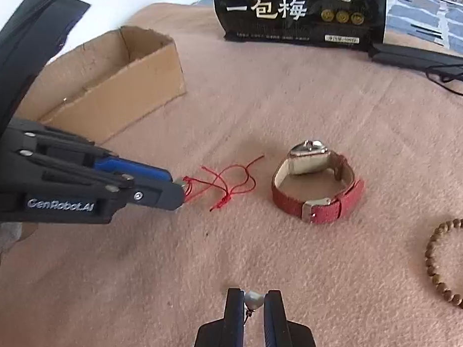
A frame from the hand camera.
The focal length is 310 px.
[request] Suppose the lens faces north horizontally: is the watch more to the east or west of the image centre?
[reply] east
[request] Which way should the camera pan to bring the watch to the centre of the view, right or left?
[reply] right
